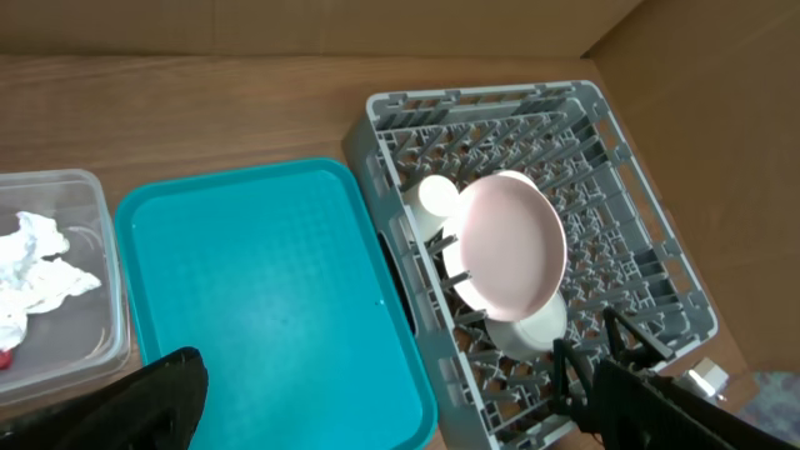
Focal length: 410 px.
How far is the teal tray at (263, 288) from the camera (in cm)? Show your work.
True size ≈ 30.5 cm
Opposite edges: (139, 343), (396, 295)
Apparent size = √((396 - 139)² + (343 - 295)²) = 261 px
Distance = focal length · true size / apparent size = 410 · 30.5 / 261 = 47.9 cm
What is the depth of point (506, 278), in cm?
52.9
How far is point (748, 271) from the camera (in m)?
0.792
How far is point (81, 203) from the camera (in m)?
0.426
